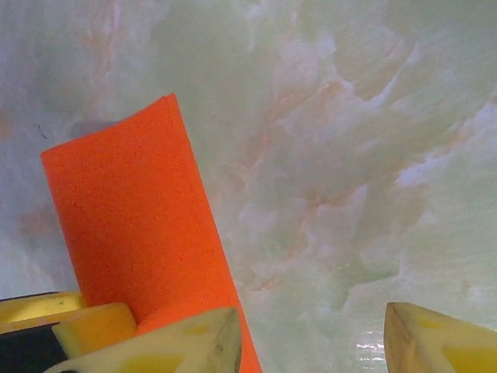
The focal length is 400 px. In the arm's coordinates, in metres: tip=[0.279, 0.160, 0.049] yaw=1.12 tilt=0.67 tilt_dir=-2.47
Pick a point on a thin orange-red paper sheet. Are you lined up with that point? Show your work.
Thin orange-red paper sheet: pixel (125, 182)
Going straight down, the gripper lands at: (383, 269)
Offset right in the image ≈ -0.132 m
Offset up in the image ≈ 0.016 m
Image right, in the arm's axes = (cos(yaw), sin(yaw)) = (cos(1.12), sin(1.12)) = (0.436, 0.900)
Image up, in the arm's axes = (-sin(yaw), cos(yaw)) = (-0.900, 0.436)
Move = offset right × image right + offset up × image up = -0.132 × (0.436, 0.900) + 0.016 × (-0.900, 0.436) = (-0.072, -0.112) m
Target = tip + move = (0.279, 0.160) + (-0.072, -0.112) = (0.207, 0.048) m
Length of the move = √((-0.072)² + (-0.112)²) = 0.133 m
Lined up (within 0.02 m)? 0.133 ≥ 0.02, so no
